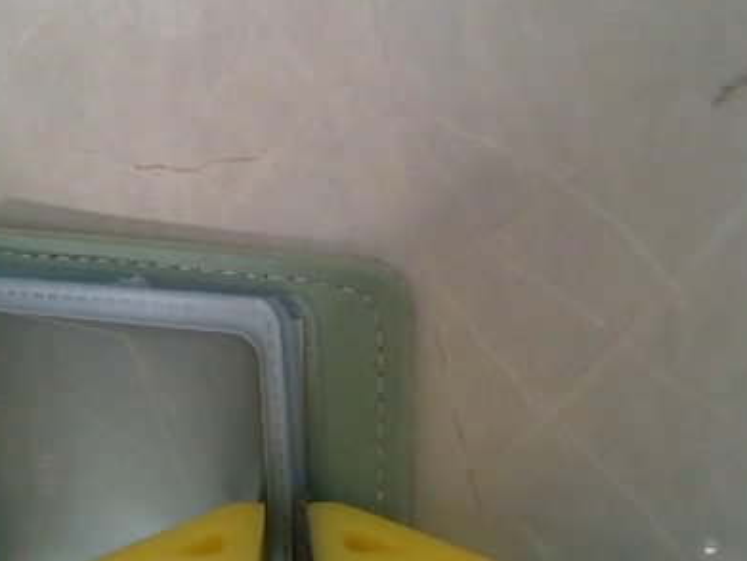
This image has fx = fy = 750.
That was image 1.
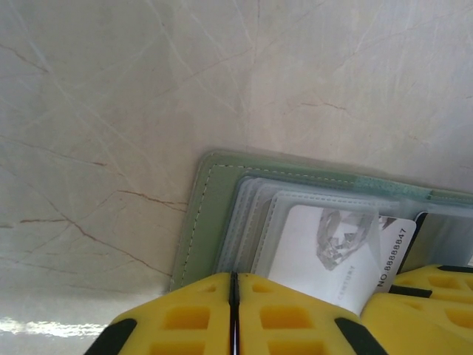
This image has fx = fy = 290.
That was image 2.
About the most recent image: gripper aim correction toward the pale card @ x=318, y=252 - 1.1 in right, 0.2 in up.
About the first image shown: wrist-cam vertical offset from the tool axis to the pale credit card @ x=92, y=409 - 0.4 in up.
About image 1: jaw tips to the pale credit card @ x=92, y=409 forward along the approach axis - 0.6 in.
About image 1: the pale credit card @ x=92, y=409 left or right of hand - Left.
